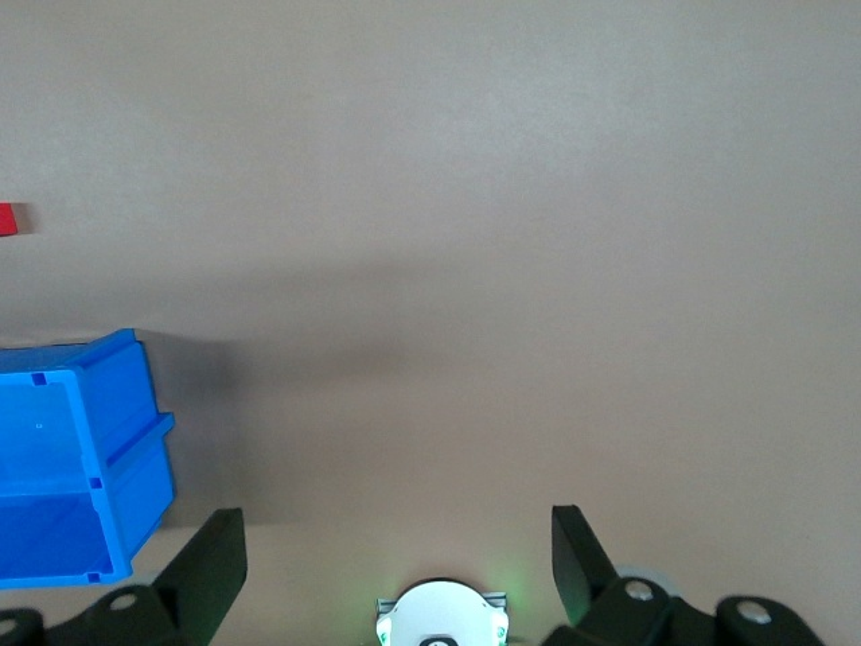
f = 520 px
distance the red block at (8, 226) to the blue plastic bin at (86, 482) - 0.339 meters
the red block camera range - 0.607 meters
